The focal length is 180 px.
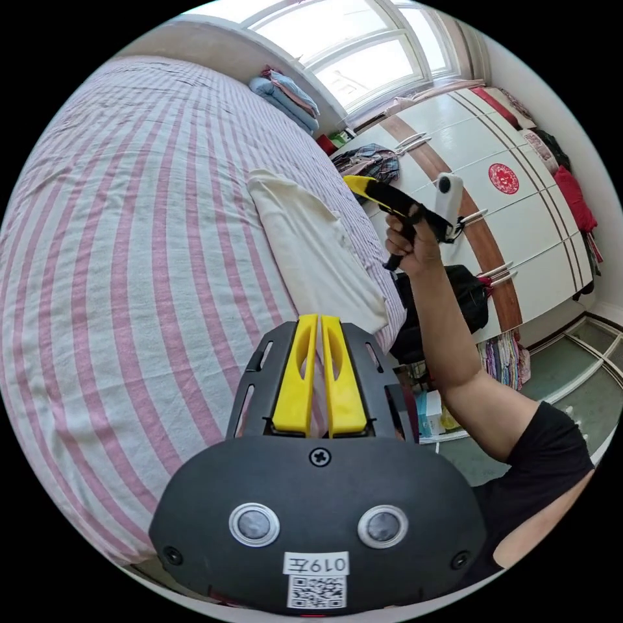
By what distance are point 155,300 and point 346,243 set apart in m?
0.520

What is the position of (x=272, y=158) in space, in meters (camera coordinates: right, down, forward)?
(-0.143, -0.541, 0.484)

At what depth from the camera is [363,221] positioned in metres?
1.080

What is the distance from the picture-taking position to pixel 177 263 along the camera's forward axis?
0.173 m

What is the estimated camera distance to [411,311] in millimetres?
1757

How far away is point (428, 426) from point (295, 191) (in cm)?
250.4

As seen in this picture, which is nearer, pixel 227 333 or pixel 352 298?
pixel 227 333

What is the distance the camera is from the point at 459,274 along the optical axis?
1.463 meters

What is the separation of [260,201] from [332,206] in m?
0.527

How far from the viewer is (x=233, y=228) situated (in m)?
0.257

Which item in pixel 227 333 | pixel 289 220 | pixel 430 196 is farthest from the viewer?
pixel 430 196

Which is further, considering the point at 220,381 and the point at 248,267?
the point at 248,267

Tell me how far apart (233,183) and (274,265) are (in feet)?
0.652

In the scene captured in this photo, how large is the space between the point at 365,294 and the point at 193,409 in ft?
1.482

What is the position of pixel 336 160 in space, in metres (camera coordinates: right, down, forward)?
(0.293, -1.974, 1.840)

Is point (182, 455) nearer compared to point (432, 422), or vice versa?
point (182, 455)

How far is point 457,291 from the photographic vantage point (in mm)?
1487

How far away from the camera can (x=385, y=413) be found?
6.4 cm

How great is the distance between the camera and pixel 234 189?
283mm

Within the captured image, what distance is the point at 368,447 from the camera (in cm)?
4.7

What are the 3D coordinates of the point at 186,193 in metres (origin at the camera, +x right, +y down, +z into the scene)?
(-0.195, -0.186, 0.201)

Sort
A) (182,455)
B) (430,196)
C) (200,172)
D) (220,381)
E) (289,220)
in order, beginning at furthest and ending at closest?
1. (430,196)
2. (289,220)
3. (200,172)
4. (220,381)
5. (182,455)

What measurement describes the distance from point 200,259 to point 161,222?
7.8 centimetres
